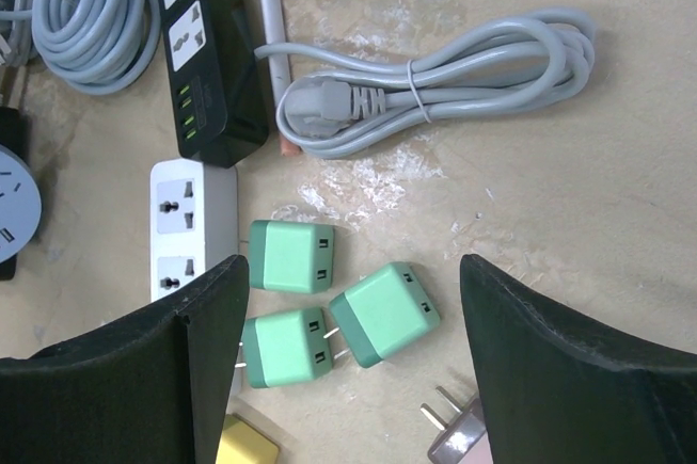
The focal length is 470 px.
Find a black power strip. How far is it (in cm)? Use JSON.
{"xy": [212, 72], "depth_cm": 26.7}
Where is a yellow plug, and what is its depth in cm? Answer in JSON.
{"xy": [254, 445], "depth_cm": 28.2}
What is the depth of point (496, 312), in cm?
11.0
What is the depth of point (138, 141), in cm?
36.1
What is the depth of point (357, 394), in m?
0.27
